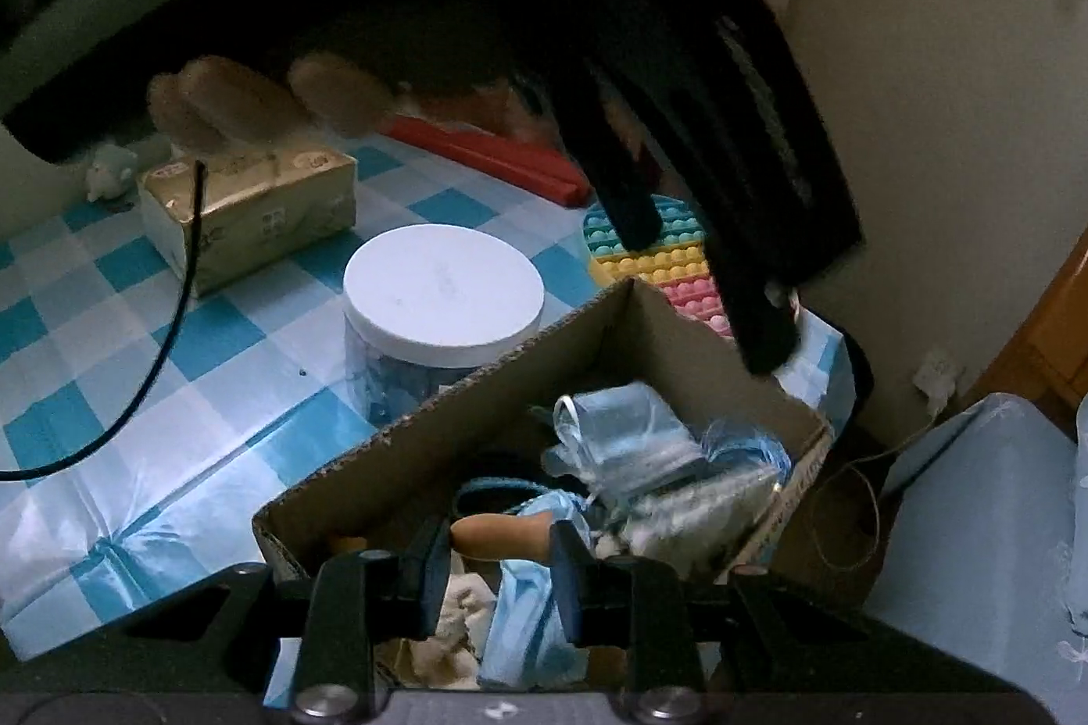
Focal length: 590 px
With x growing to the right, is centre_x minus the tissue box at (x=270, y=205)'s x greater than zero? Yes
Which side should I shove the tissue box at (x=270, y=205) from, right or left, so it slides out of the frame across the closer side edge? Right
